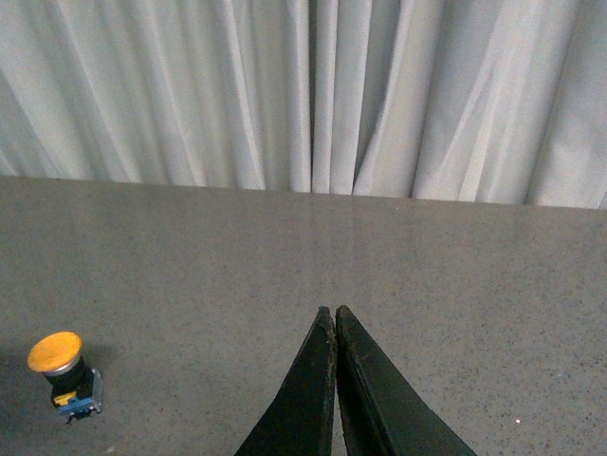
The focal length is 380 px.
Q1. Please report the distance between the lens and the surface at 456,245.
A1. 53.6 cm.

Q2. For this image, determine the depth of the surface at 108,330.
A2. 41.2 cm.

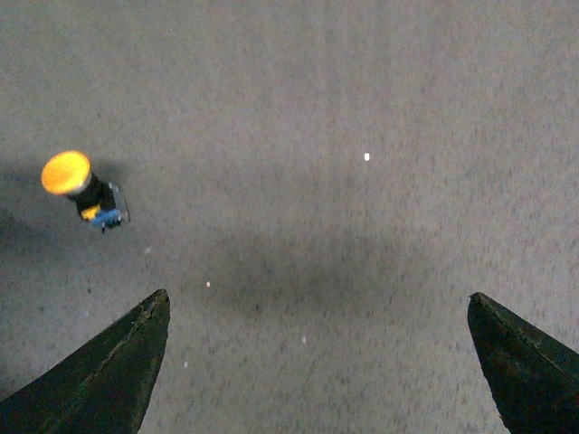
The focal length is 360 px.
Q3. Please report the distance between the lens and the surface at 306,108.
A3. 37.8 cm.

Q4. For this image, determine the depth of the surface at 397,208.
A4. 30.9 cm.

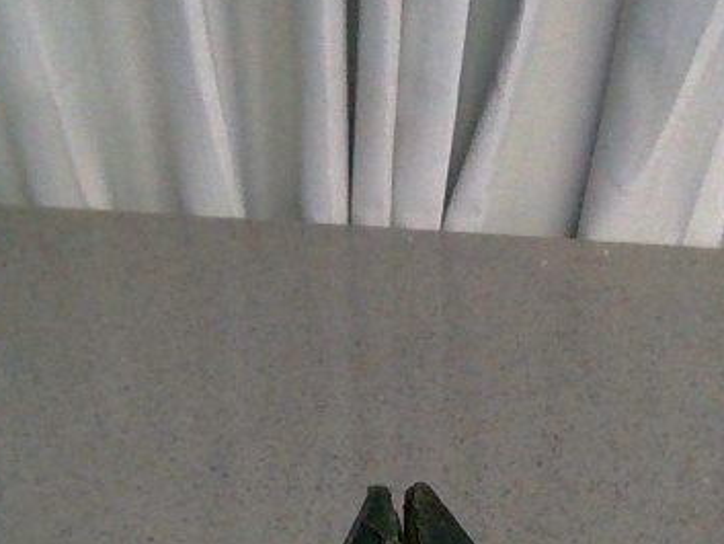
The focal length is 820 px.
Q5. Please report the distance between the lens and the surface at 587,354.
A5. 50.8 cm.

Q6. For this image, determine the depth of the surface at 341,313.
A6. 55.1 cm.

